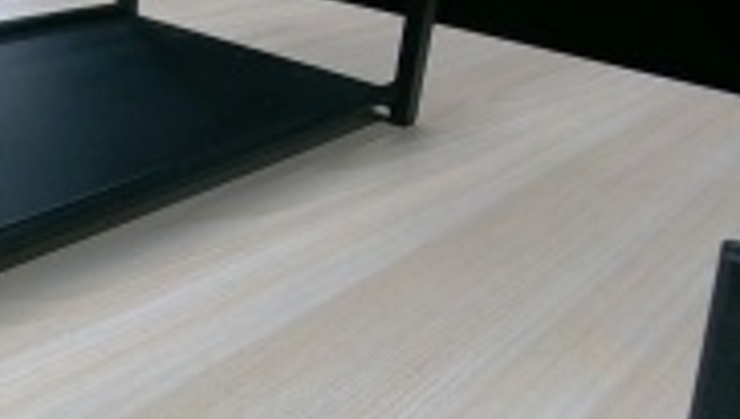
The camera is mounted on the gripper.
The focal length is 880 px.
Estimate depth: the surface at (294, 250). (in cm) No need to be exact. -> 31 centimeters.
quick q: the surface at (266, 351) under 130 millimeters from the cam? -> No.
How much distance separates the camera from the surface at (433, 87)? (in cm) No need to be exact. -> 52 centimeters.
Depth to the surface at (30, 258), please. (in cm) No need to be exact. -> 28 centimeters.
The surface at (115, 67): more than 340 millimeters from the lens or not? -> Yes.
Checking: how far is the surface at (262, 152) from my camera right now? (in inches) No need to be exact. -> 14 inches.
